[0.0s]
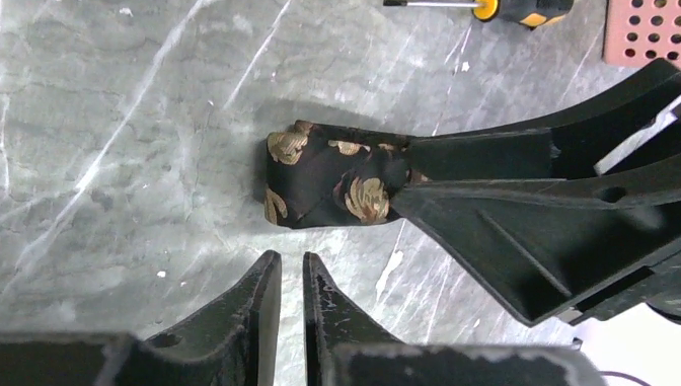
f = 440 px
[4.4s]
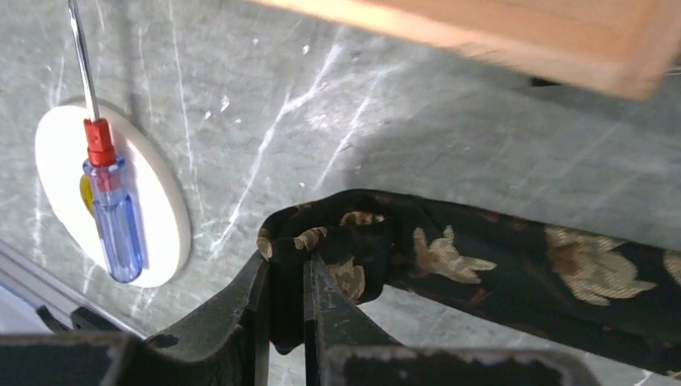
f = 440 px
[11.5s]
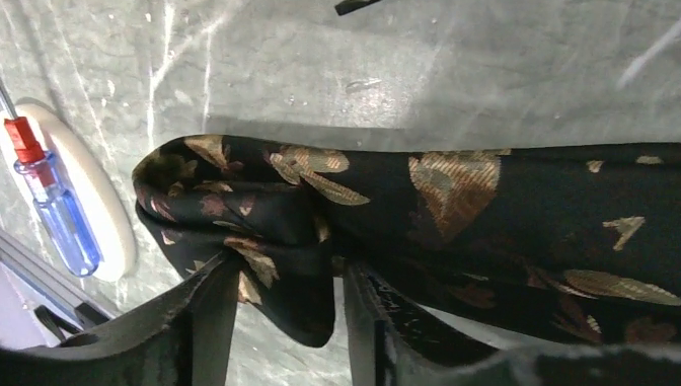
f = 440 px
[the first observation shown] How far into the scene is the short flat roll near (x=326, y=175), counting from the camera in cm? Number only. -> 17.0
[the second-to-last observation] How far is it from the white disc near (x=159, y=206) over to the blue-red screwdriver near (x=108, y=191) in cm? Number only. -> 2.7
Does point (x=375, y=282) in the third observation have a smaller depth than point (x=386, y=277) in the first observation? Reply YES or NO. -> YES
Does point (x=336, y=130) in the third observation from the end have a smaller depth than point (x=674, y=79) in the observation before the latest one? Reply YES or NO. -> NO
